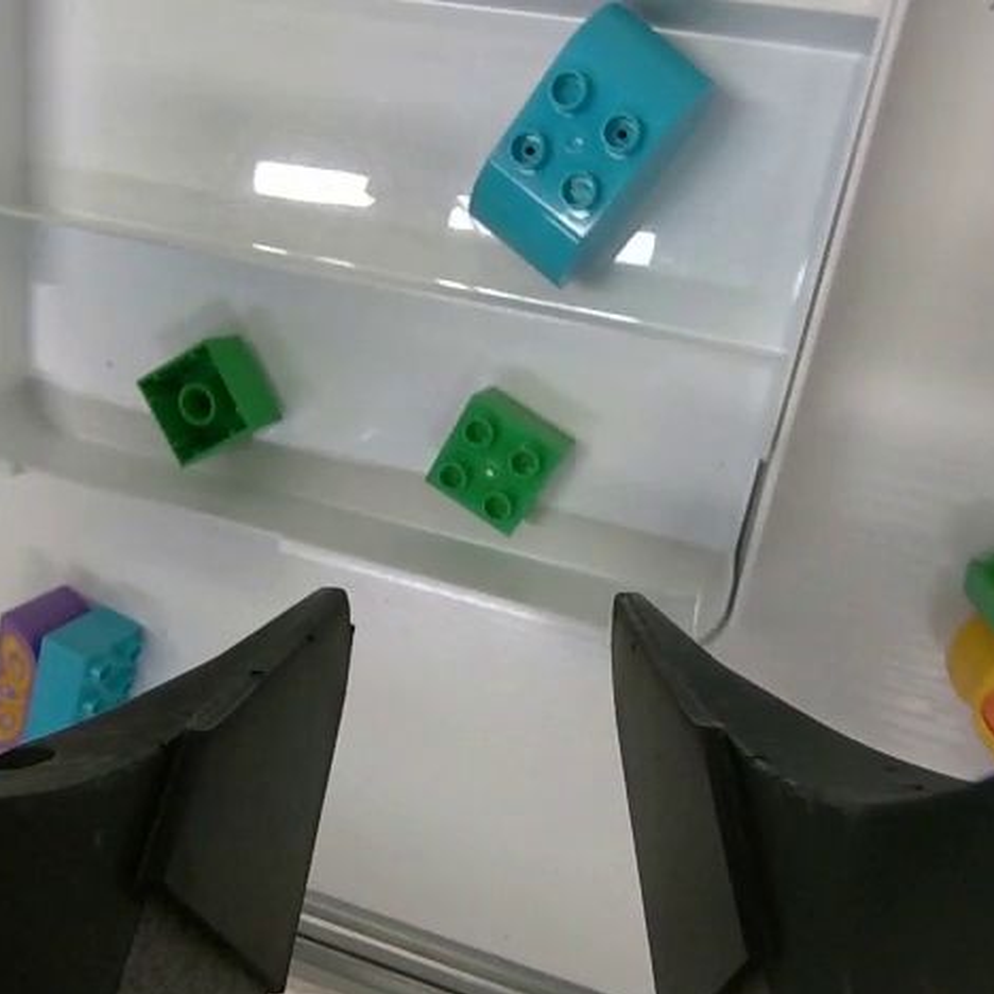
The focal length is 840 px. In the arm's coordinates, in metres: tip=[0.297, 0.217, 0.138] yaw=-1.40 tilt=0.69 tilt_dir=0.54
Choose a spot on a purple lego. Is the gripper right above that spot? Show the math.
Purple lego: pixel (26, 625)
Spot straight below the gripper: (601, 480)
Error right in the image ≈ -0.210 m
Error up in the image ≈ -0.062 m
Image right, in the arm's axes = (cos(yaw), sin(yaw)) = (cos(-1.40), sin(-1.40)) = (0.170, -0.985)
Image up, in the arm's axes = (-sin(yaw), cos(yaw)) = (0.985, 0.170)
Move = error right * image right + error up * image up = -0.210 * (0.170, -0.985) + (-0.062) * (0.985, 0.170) = (-0.097, 0.196) m
New position = tip + move = (0.297, 0.217) + (-0.097, 0.196) = (0.200, 0.413) m
Length of the move = sqrt((-0.097)^2 + 0.196^2) = 0.219 m
Lined up (within 0.02 m)? 0.219 >= 0.02, so no
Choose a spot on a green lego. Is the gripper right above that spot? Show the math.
Green lego: pixel (502, 455)
Spot straight below the gripper: (601, 480)
Error right in the image ≈ -0.026 m
Error up in the image ≈ 0.010 m
Image right, in the arm's axes = (cos(yaw), sin(yaw)) = (cos(-1.40), sin(-1.40)) = (0.170, -0.985)
Image up, in the arm's axes = (-sin(yaw), cos(yaw)) = (0.985, 0.170)
Move = error right * image right + error up * image up = -0.026 * (0.170, -0.985) + 0.010 * (0.985, 0.170) = (0.005, 0.027) m
New position = tip + move = (0.297, 0.217) + (0.005, 0.027) = (0.302, 0.244) m
Length of the move = sqrt(0.005^2 + 0.027^2) = 0.027 m
Lined up (within 0.02 m)? 0.027 >= 0.02, so no
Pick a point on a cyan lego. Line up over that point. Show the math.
Cyan lego: pixel (621, 100)
Spot straight below the gripper: (601, 480)
Error right in the image ≈ 0.010 m
Error up in the image ≈ 0.100 m
Image right, in the arm's axes = (cos(yaw), sin(yaw)) = (cos(-1.40), sin(-1.40)) = (0.170, -0.985)
Image up, in the arm's axes = (-sin(yaw), cos(yaw)) = (0.985, 0.170)
Move = error right * image right + error up * image up = 0.010 * (0.170, -0.985) + 0.100 * (0.985, 0.170) = (0.100, 0.007) m
New position = tip + move = (0.297, 0.217) + (0.100, 0.007) = (0.397, 0.224) m
Length of the move = sqrt(0.100^2 + 0.007^2) = 0.100 m
Lined up before the move (within 0.02 m)? 0.100 >= 0.02, so no
